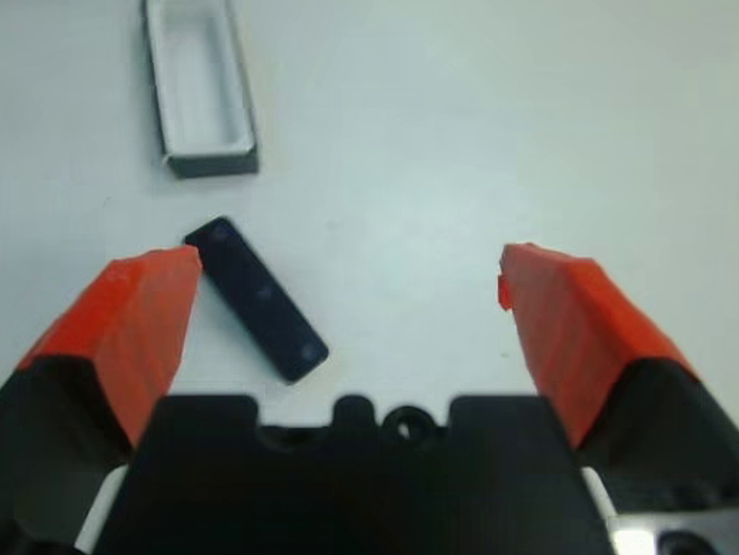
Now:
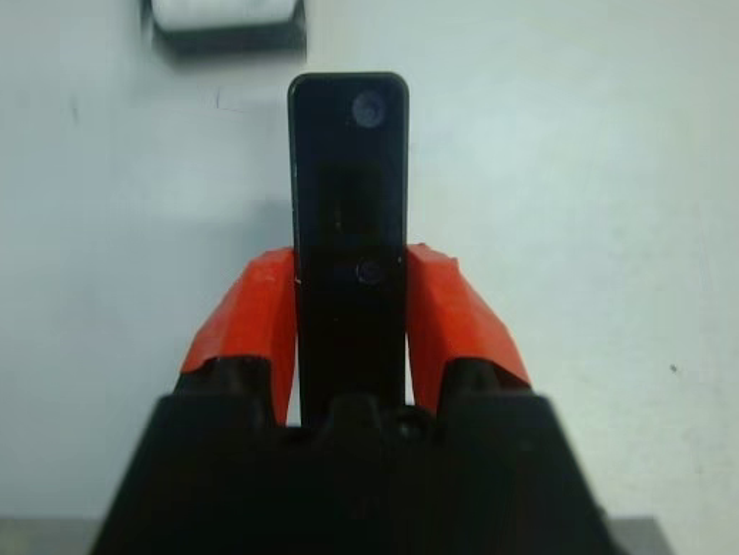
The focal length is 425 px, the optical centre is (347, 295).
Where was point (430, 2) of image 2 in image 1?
[335, 143]
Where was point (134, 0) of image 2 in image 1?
[146, 137]
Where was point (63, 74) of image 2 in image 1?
[95, 180]
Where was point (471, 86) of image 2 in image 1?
[362, 192]
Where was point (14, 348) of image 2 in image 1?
hidden
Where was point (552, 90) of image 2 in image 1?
[413, 195]
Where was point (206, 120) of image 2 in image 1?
[191, 210]
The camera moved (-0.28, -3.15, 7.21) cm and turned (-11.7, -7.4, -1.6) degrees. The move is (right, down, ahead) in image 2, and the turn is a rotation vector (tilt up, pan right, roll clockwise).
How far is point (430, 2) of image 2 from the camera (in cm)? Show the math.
In image 1: (335, 143)
Lens distortion: small
With the camera's turn undone = (335, 143) rotated by (11.7, 7.4, 1.6) degrees = (398, 35)
Disparity in y = 35 - 2 = 33 px
Pixels from centre = 35 - 295 = -260 px
Depth = (focal length * move down - pixels from centre * move ahead) / disparity = (425 * (-3.15) - (-260) * 7.21) / 33 = (-1338.75 - (-1874.6)) / 33 = 535.85 / 33 = 16.2 cm
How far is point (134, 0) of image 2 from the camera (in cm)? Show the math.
In image 1: (146, 137)
Lens distortion: small
With the camera's turn undone = (146, 137) rotated by (11.7, 7.4, 1.6) degrees = (199, 35)
Disparity in x = 199 - 134 = 65 px
Pixels from centre = 199 - 347 = -148 px
Depth = (focal length * move right - pixels from centre * move ahead) / disparity = (425 * (-0.28) - (-148) * 7.21) / 65 = (-119 - (-1067.08)) / 65 = 948.08 / 65 = 14.6 cm
